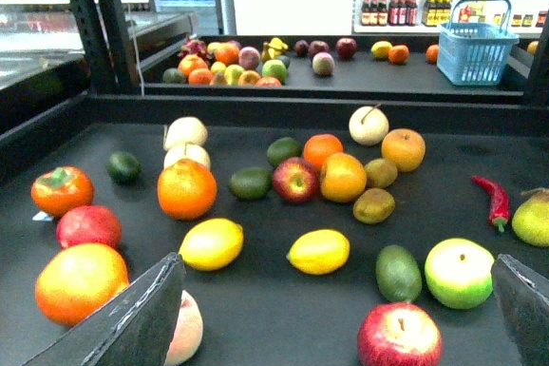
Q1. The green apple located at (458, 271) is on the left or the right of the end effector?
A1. right

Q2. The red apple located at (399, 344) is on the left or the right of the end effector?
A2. right

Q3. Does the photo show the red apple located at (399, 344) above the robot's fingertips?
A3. No.

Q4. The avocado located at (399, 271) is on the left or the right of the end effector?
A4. right

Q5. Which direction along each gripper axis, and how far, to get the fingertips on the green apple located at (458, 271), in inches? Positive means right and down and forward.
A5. [7.1, 10.0, 10.6]

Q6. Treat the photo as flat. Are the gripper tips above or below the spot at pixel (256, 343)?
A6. Above.

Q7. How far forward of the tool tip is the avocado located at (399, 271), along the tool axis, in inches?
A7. 11.3

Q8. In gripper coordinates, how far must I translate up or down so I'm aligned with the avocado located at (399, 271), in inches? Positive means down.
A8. 10.6

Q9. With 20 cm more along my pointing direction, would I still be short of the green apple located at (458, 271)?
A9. Yes.

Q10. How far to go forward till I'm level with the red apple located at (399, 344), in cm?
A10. 16.1

